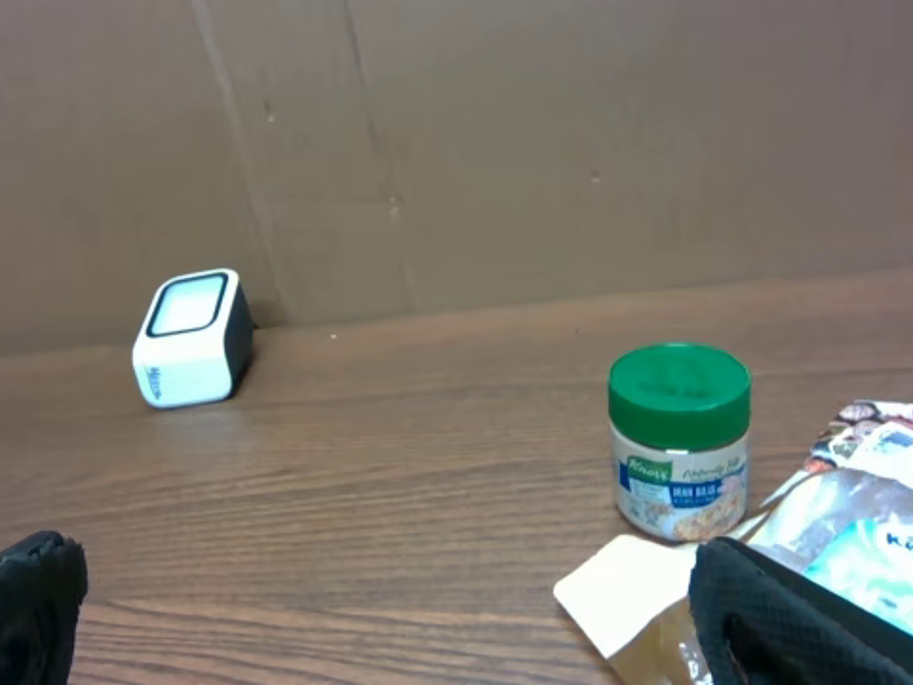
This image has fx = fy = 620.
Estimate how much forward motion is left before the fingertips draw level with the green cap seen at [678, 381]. 19.3 cm
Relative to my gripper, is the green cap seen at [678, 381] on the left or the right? Right
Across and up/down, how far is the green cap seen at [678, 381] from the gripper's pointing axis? Right by 13.4 cm, down by 7.1 cm
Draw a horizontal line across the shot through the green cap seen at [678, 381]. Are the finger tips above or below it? Below
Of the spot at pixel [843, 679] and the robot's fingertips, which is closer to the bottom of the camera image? The spot at pixel [843, 679]
